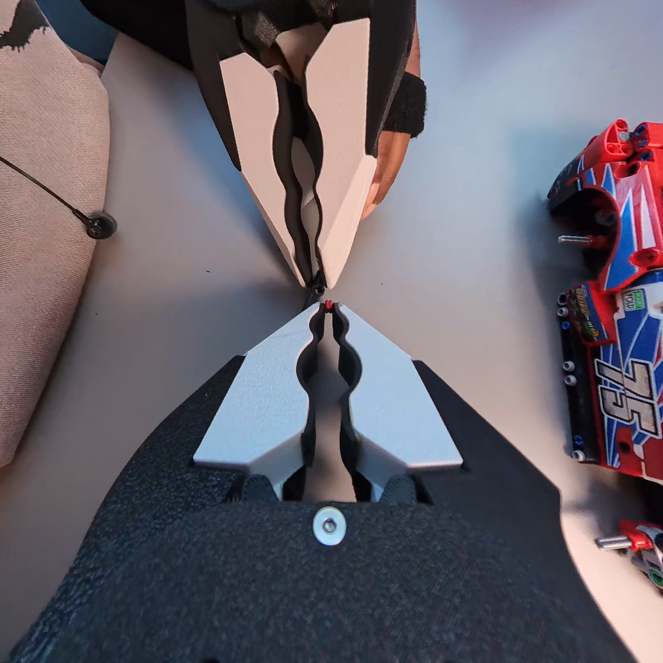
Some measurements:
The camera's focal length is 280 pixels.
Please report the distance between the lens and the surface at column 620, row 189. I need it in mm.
141

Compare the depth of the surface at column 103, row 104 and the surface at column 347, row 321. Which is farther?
surface at column 103, row 104

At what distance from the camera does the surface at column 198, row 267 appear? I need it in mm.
169

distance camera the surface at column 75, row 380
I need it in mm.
153

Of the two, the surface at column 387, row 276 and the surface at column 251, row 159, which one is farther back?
surface at column 387, row 276

